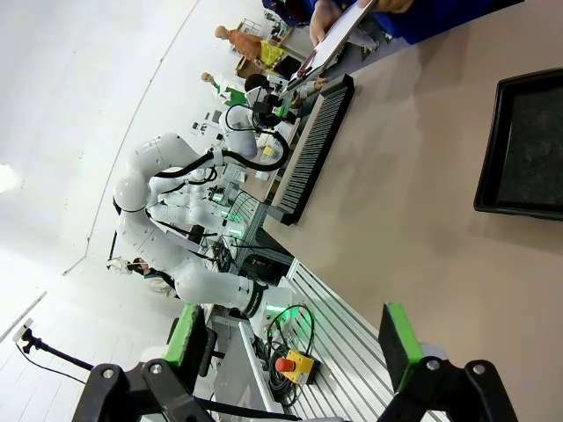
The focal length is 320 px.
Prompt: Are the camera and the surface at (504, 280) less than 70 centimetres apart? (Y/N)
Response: Y

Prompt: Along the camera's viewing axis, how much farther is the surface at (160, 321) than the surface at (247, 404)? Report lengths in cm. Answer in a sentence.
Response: The surface at (160, 321) is farther by 328.0 centimetres.

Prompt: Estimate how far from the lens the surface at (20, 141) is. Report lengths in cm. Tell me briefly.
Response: Roughly 395.6 centimetres.

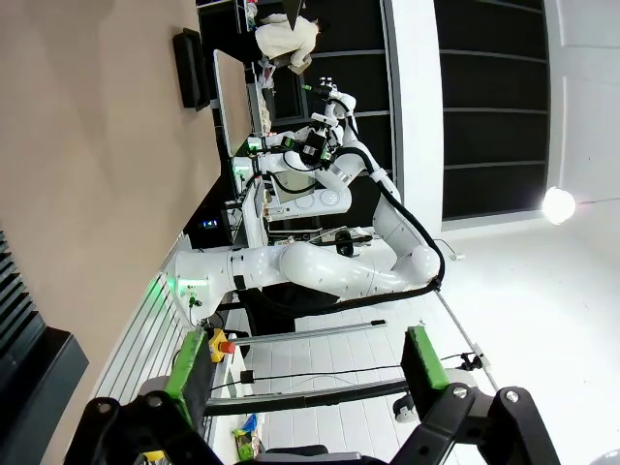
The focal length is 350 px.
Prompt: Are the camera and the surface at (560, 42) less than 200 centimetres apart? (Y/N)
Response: N

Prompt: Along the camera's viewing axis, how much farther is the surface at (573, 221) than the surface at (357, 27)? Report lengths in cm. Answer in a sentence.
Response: The surface at (573, 221) is farther by 62.6 centimetres.

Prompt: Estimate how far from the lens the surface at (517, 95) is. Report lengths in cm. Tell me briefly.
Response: Roughly 447.9 centimetres.

